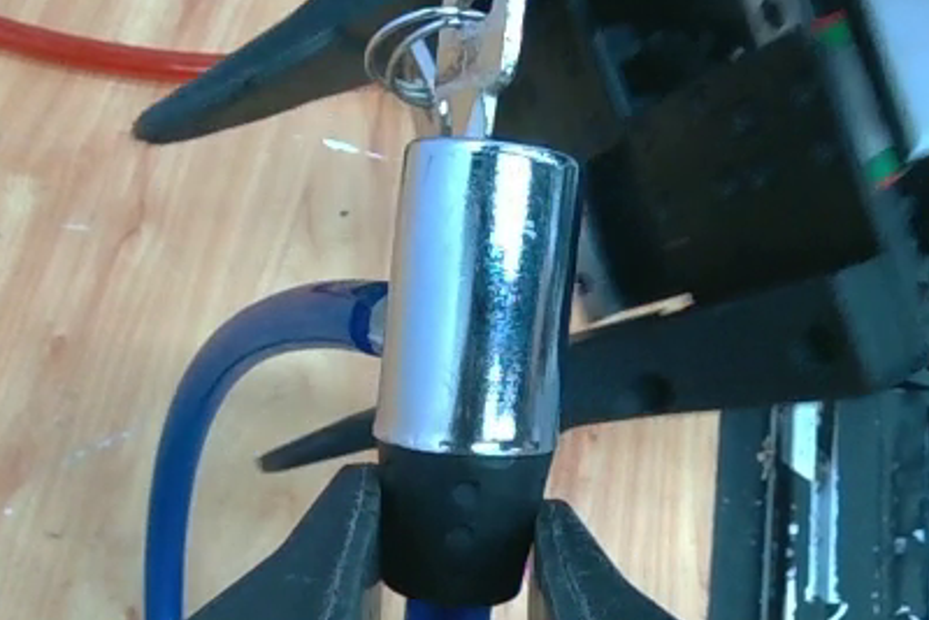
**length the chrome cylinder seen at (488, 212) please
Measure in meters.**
0.038 metres.

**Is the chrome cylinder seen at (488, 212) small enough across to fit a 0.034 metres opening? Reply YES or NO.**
YES

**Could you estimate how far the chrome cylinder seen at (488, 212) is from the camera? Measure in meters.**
About 0.123 metres from the camera.

